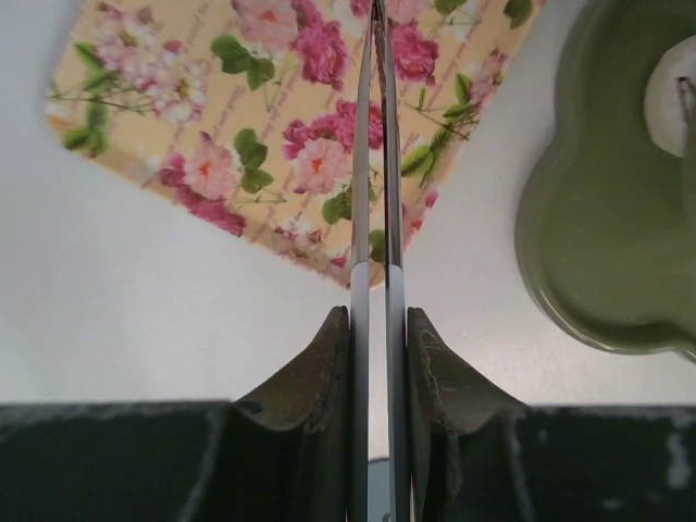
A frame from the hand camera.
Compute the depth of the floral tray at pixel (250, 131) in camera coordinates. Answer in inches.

10.9

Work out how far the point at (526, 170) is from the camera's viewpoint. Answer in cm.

28.0

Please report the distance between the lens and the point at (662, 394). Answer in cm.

31.2

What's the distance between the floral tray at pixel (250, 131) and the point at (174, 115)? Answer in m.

0.044

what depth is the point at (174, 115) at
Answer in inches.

10.9

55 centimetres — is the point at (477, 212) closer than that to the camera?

yes

